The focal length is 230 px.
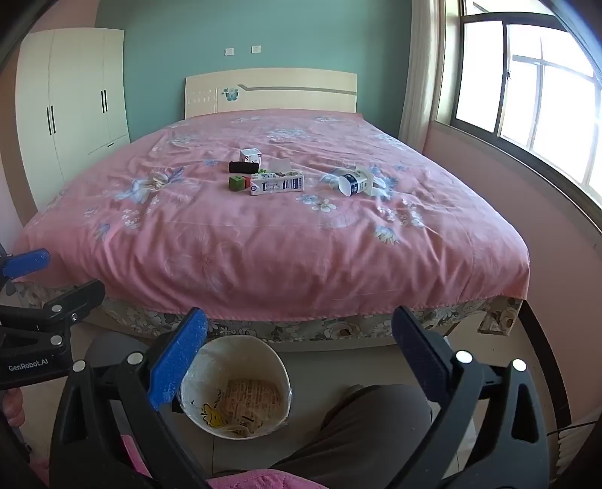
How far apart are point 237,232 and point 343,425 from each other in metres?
0.357

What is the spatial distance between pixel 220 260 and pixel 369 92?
8.070ft

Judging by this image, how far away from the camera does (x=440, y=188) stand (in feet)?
2.005

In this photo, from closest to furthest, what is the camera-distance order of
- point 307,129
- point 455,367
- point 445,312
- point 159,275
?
point 455,367
point 159,275
point 445,312
point 307,129

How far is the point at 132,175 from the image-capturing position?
2.119 ft

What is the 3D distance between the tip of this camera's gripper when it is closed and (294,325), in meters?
0.362

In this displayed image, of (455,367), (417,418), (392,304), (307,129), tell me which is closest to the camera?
(455,367)

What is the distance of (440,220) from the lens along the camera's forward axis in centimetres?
45.2

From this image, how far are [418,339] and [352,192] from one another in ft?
1.497

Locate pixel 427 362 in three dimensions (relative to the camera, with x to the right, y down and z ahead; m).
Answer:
(0.050, 0.045, 0.071)

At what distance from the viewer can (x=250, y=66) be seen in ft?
5.822

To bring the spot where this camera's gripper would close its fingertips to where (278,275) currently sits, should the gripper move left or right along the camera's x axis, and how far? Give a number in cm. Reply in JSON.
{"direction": "left", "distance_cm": 3.4}

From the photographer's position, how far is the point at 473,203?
545mm

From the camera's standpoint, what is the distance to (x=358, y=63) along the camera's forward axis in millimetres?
1768

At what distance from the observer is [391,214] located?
1.537ft

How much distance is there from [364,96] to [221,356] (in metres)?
2.545

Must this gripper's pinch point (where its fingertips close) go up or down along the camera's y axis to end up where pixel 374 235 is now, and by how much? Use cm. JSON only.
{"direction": "up", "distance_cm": 5.7}

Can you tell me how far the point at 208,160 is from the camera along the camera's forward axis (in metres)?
0.676

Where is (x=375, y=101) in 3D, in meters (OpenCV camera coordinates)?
(0.831, -1.557, 2.029)

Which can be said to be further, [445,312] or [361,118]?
[361,118]

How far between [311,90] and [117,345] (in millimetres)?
2429

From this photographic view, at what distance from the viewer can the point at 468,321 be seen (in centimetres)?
68.7

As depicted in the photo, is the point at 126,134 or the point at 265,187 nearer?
the point at 265,187

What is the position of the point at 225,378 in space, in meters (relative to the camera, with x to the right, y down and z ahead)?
(-0.213, 0.383, 0.570)

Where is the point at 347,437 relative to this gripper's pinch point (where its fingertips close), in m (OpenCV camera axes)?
(0.059, 0.198, 0.078)

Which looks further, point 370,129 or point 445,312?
point 370,129

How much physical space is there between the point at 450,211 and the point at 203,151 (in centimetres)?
87.7
